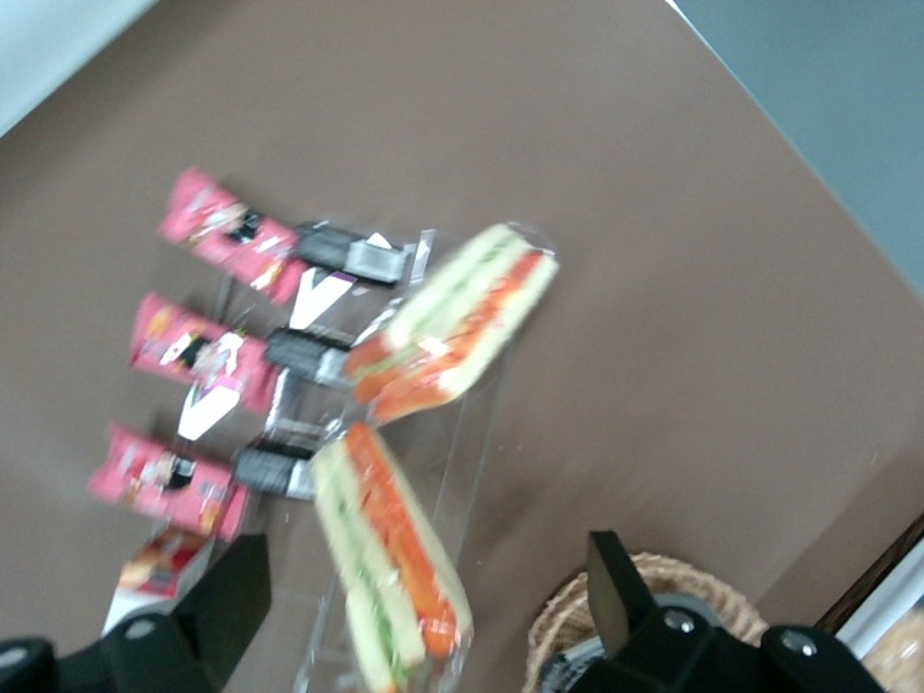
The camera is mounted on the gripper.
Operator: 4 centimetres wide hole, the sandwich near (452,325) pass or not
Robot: no
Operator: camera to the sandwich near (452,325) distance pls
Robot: approximately 0.276 metres
